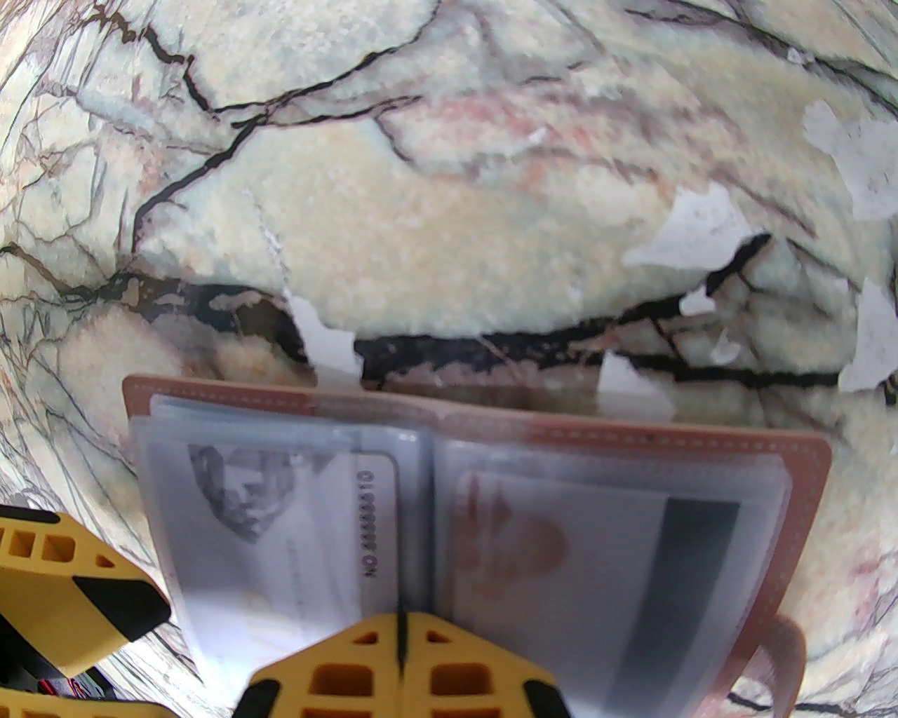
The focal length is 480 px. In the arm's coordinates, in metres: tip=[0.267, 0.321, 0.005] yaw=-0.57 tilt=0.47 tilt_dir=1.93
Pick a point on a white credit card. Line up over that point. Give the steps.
White credit card: pixel (278, 544)
Going straight down, the gripper lands at: (418, 596)
Gap right in the picture ≈ -0.030 m
Gap up in the picture ≈ 0.009 m
Picture right, in the arm's axes = (cos(yaw), sin(yaw)) = (cos(-0.57), sin(-0.57)) = (0.842, -0.540)
Picture up, in the arm's axes = (-sin(yaw), cos(yaw)) = (0.540, 0.842)
Move = gap right · picture right + gap up · picture up = -0.030 · (0.842, -0.540) + 0.009 · (0.540, 0.842) = (-0.020, 0.024) m
New position = tip + move = (0.267, 0.321) + (-0.020, 0.024) = (0.247, 0.345) m
Length of the move = √((-0.020)² + 0.024²) = 0.031 m
Already lined up (within 0.02 m)? 0.031 ≥ 0.02, so no
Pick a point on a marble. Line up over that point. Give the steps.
Marble: pixel (457, 173)
Going straight down, the gripper lands at: (418, 596)
Gap right in the picture ≈ 0.003 m
Gap up in the picture ≈ 0.085 m
Picture right, in the arm's axes = (cos(yaw), sin(yaw)) = (cos(-0.57), sin(-0.57)) = (0.842, -0.540)
Picture up, in the arm's axes = (-sin(yaw), cos(yaw)) = (0.540, 0.842)
Move = gap right · picture right + gap up · picture up = 0.003 · (0.842, -0.540) + 0.085 · (0.540, 0.842) = (0.048, 0.070) m
New position = tip + move = (0.267, 0.321) + (0.048, 0.070) = (0.315, 0.391) m
Length of the move = √(0.048² + 0.070²) = 0.085 m
Already lined up (within 0.02 m)? 0.085 ≥ 0.02, so no
